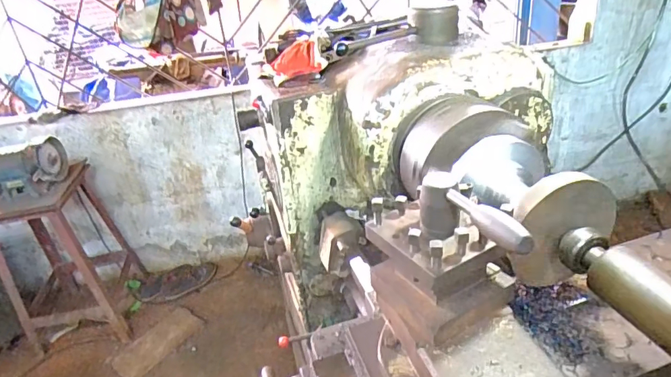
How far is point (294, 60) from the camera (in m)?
1.069
